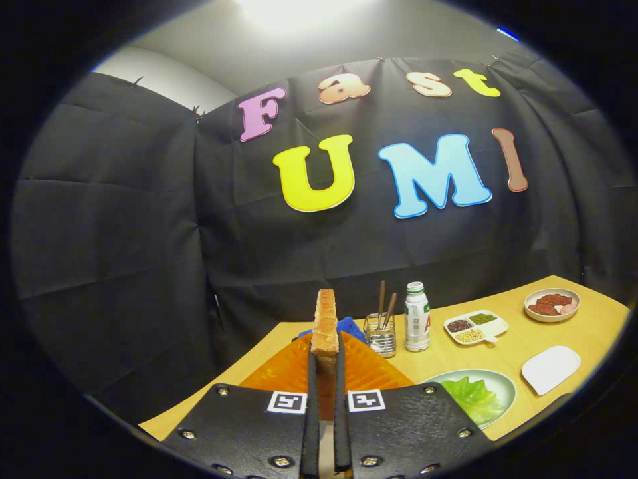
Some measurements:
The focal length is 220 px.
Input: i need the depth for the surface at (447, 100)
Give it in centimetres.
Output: about 58.8cm
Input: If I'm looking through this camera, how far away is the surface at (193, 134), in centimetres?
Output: about 89.3cm
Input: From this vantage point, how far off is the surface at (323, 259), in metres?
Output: about 0.761m
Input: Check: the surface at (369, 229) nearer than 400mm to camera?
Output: nope
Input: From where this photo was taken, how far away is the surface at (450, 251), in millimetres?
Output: about 632mm
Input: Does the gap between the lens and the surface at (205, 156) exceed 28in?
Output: yep
